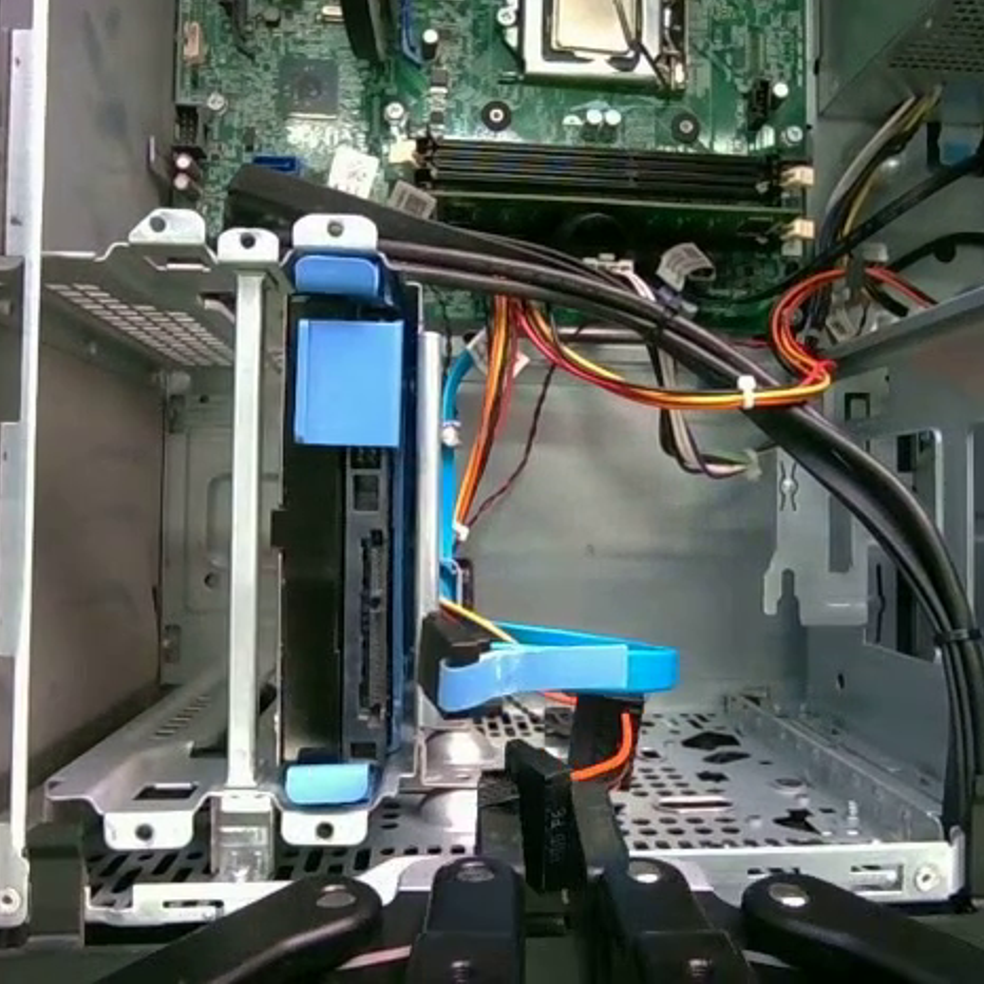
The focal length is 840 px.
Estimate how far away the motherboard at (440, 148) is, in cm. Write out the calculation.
True size: about 24.1 cm
Opposite edges: (174, 148), (805, 148)
Size in the image = 805 - 174 = 631 px
Depth = focal length * true size / size in the image = 840 * 24.1 / 631 = 32.1 cm
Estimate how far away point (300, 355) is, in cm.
17.0
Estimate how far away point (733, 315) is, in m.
0.326
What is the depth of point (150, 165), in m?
0.282
